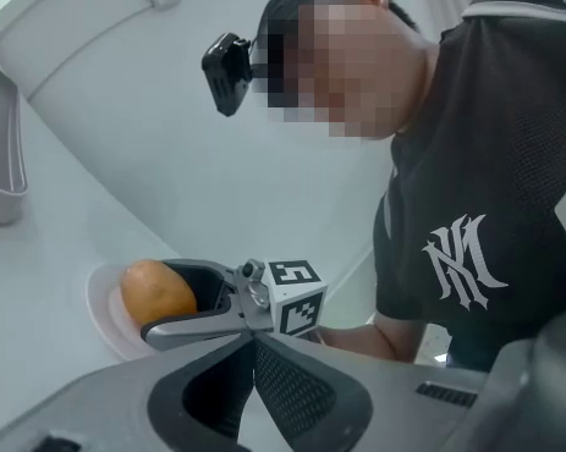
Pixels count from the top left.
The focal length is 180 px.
> Is point (197, 336) farther from the camera than point (115, 185)? True or false?
False
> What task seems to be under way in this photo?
Picking up or placing a round item
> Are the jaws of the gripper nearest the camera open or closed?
The jaws nearest the camera look closed or nearly closed.
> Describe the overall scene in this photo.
A person in a dark shirt with a white emblem leans over a white surface, wearing a dark device on their head, with their face pixelated. A grey gripper is in the foreground, and a second one with a black-and-white marker cube is beside a round orange item on a pale dish. The background is a plain, light wall.
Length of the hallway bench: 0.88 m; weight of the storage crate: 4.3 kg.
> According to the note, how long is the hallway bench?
The hallway bench is 0.88 m long.
> Need the farther of point (350, 203) and point (120, 97) from the camera. Answer in a sentence.
Point (350, 203) is deeper.
> What's the range from the camera to the food near (155, 295)? Tell me briefly.
Somewhere near 0.135 metres.
> From the camera's point of view, how much farther is point (287, 254) than point (119, 186)? Answer in a sentence.
Point (287, 254) is farther by 0.629 metres.
